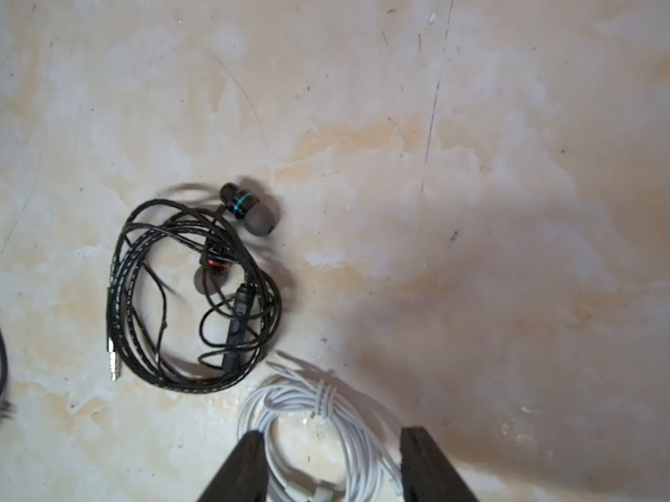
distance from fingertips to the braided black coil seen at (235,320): 61 millimeters
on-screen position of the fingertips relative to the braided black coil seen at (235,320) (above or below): below
